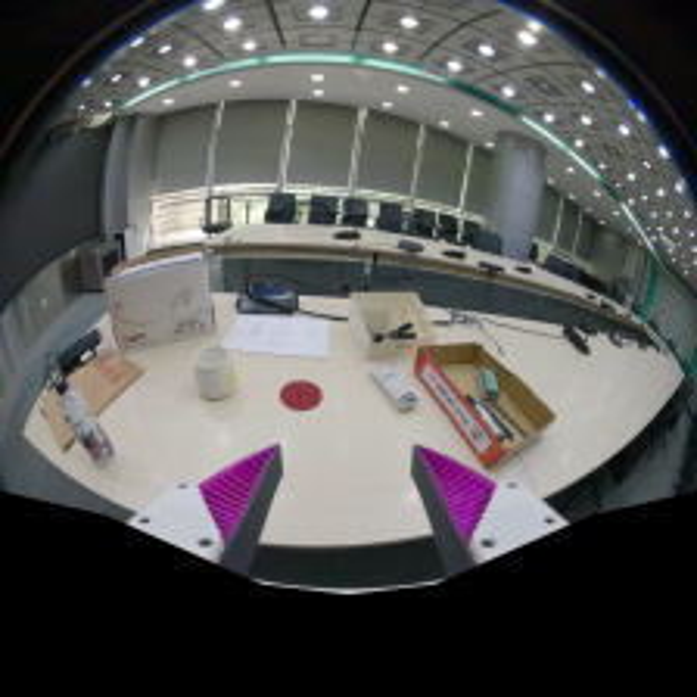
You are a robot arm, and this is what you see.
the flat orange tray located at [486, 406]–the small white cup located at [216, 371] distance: 61.5cm
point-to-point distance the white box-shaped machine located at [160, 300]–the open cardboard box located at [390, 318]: 64.5cm
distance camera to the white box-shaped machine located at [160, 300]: 57.5cm
